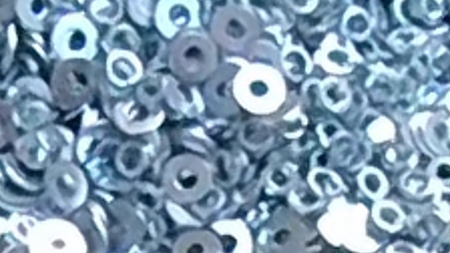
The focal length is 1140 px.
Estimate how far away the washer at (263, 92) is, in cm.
41.1
